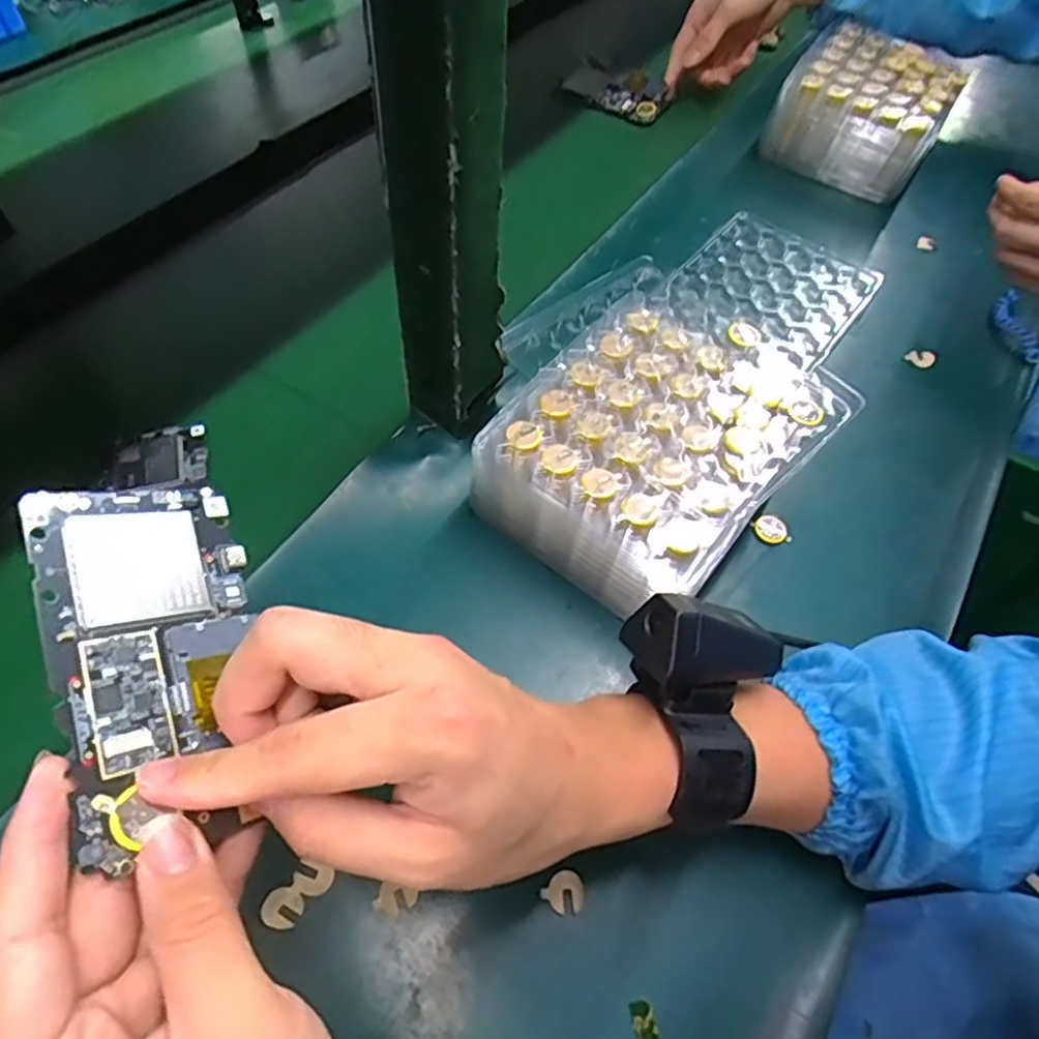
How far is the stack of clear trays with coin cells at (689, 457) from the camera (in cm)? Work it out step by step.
Opposite edges: (768, 342), (561, 577)
True span ≈ 19.1 cm
Span in the image = √((768 − 561)² + (577 − 342)²) = 313 px
Focal length ≈ 680 px
Depth = focal length × true span ÷ span in the image = 680 × 19.1 ÷ 313 = 41.5 cm
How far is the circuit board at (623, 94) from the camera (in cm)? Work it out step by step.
Opposite edges: (573, 72), (666, 109)
True span ≈ 10.8 cm
Span in the image = √((666 − 573)² + (109 − 72)²) = 100 px
Depth = focal length × true span ÷ span in the image = 680 × 10.8 ÷ 100 = 73.4 cm
